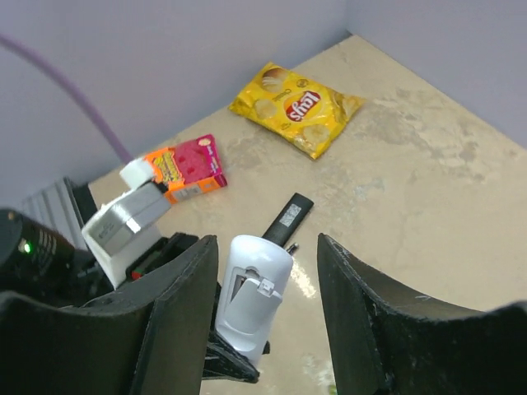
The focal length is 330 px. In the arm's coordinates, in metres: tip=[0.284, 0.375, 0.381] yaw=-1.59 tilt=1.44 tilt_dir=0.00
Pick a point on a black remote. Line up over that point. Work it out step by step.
Black remote: pixel (282, 228)
Where the gripper would land: (282, 295)
Gap right in the picture ≈ -0.018 m
Gap up in the picture ≈ 0.187 m
Picture right, in the arm's axes = (cos(yaw), sin(yaw)) = (cos(-1.59), sin(-1.59)) = (-0.019, -1.000)
Picture up, in the arm's axes = (-sin(yaw), cos(yaw)) = (1.000, -0.019)
Move = gap right × picture right + gap up × picture up = -0.018 × (-0.019, -1.000) + 0.187 × (1.000, -0.019) = (0.187, 0.014) m
Goal = tip + move = (0.284, 0.375) + (0.187, 0.014) = (0.471, 0.389) m
Distance to move = √(0.187² + 0.014²) = 0.188 m
Lined up before moving (within 0.02 m)? 0.188 ≥ 0.02, so no
